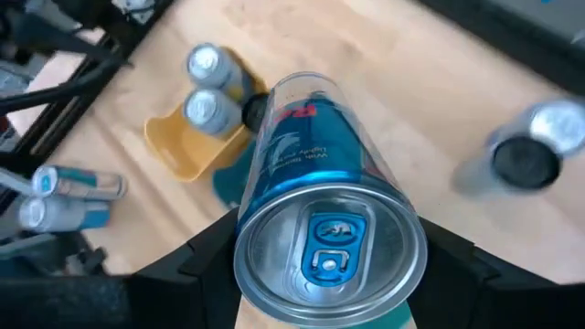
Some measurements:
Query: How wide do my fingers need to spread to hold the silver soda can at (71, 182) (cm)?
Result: 4.7
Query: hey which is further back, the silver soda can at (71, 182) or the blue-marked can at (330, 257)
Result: silver soda can
